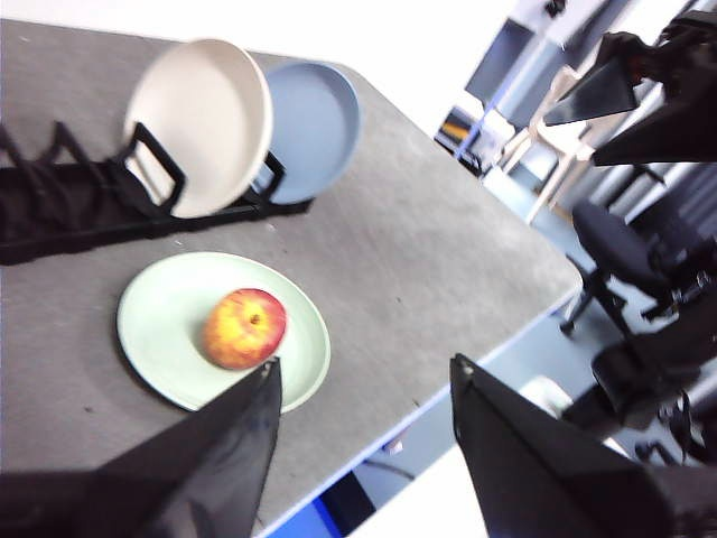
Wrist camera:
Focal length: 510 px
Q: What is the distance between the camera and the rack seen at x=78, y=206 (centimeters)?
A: about 52.4 cm
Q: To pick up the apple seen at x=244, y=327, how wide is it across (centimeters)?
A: about 6.5 cm
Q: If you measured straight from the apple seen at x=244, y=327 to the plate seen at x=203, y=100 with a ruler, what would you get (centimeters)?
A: about 29.3 cm
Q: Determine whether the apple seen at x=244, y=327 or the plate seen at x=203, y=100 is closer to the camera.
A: the apple
